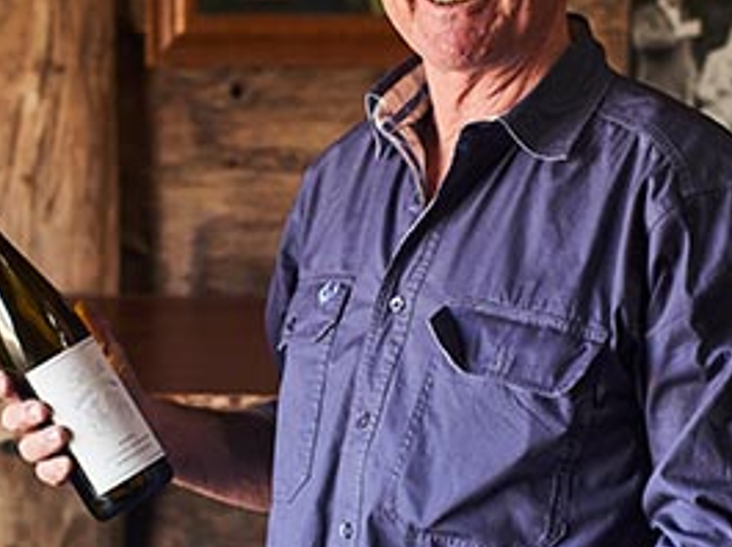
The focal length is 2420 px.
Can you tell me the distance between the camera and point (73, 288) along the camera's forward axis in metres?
3.37

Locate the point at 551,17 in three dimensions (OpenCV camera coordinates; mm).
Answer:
(138, -190, 1808)

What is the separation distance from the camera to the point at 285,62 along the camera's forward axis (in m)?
3.44

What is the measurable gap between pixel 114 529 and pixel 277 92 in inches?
26.1

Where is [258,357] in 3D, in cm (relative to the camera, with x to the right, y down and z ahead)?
(-12, 10, 274)

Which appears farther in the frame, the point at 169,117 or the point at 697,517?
the point at 169,117

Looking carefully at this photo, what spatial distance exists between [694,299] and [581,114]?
7.4 inches

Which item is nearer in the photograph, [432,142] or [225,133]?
[432,142]

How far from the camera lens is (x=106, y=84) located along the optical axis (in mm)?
3385

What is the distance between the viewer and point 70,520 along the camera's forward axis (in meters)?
3.37

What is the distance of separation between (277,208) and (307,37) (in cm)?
25

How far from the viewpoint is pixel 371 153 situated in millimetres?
1942

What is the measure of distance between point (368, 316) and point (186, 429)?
0.31m

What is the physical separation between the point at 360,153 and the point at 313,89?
1.52 meters

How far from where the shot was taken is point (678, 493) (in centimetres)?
164

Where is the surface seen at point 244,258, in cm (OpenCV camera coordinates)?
(-18, -2, 349)

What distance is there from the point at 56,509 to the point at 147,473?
4.74ft

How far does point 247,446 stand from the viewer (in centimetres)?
209

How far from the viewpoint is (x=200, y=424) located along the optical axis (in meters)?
2.07

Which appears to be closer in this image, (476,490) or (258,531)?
(476,490)

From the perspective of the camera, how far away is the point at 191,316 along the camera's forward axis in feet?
10.4
